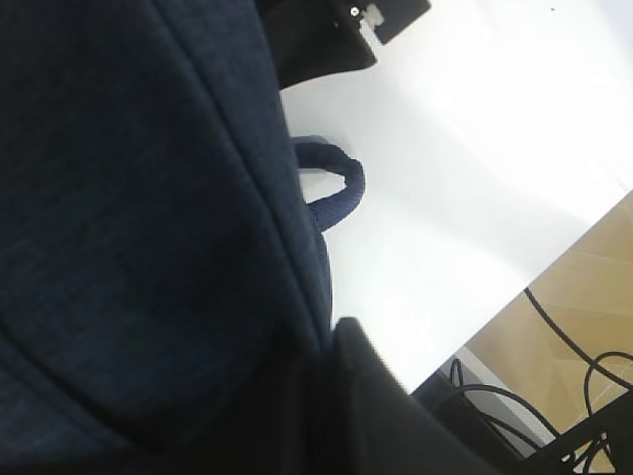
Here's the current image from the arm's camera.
Which is closer to where the photo was taken from, the point at (x=479, y=272) or the point at (x=80, y=257)?
point at (x=80, y=257)

Guess how far the point at (x=302, y=422) is from the lens. Measure in centimetres. Digits only.
8.1

the depth at the point at (x=538, y=207)? Measure in centimetres. Digits only.
39.1

How far off is the point at (x=477, y=101) from whoever took this picture? Measure in centimetres. Digits only.
35.7

Depth-wise, the point at (x=362, y=368) or the point at (x=341, y=184): which comes first?
point at (x=362, y=368)

Tell me the distance between the point at (x=362, y=368) and the point at (x=538, y=207). Measure in centimetres. Digits only.
33.5

